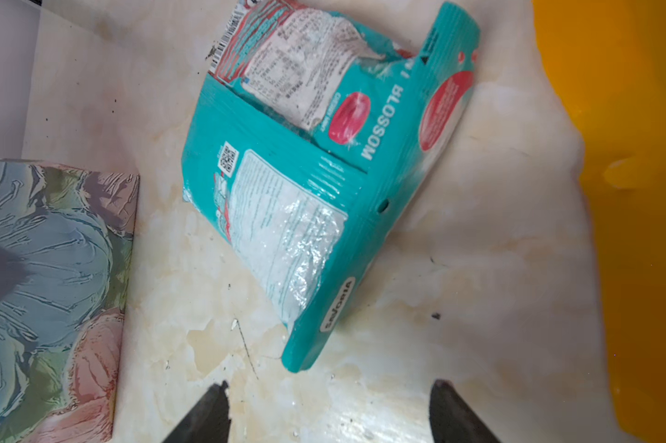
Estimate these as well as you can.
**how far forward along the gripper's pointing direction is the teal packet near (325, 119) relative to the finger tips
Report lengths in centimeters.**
around 5.8 cm

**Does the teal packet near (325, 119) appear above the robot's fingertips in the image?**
yes

